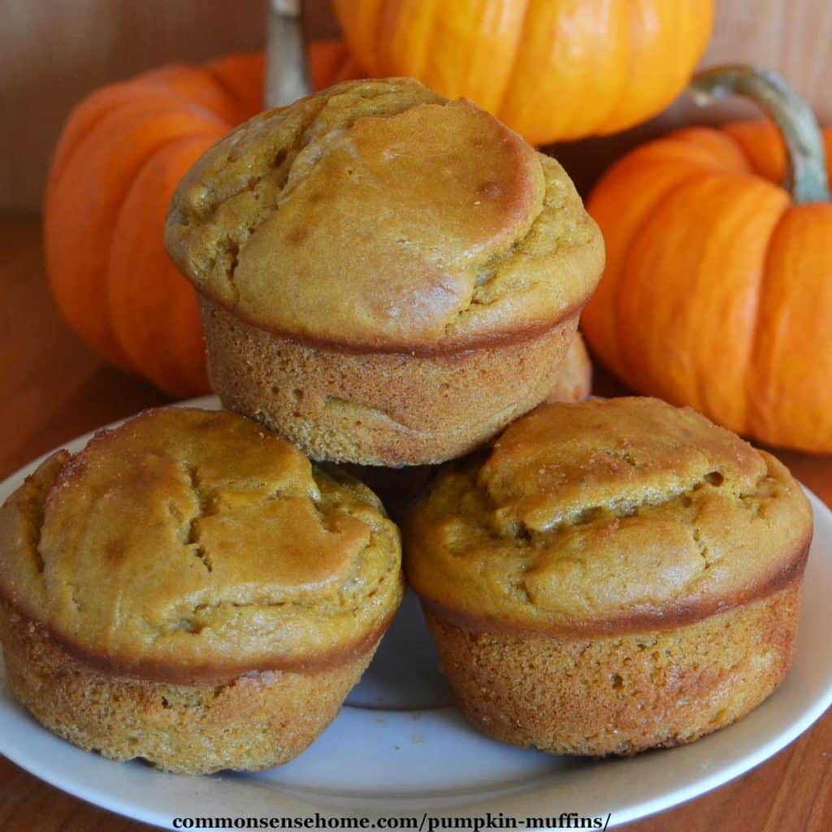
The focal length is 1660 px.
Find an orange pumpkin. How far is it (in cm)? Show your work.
Location: (134, 208)
Edges: (99, 353), (188, 68)
Span in pixels = √((188 - 99)² + (353 - 68)²) = 299 px
Real span ≈ 6.8 cm
Depth = focal length × real span / span in pixels = 1660 × 6.8 / 299 = 37.8 cm
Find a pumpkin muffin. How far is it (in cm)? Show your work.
Location: (382, 271)
Edges: (166, 231), (578, 308)
Span in pixels = √((578 - 166)² + (308 - 231)²) = 419 px
Real span ≈ 7.0 cm
Depth = focal length × real span / span in pixels = 1660 × 7.0 / 419 = 27.7 cm
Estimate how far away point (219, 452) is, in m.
0.277
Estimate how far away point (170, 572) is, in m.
0.257
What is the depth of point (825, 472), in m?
0.373
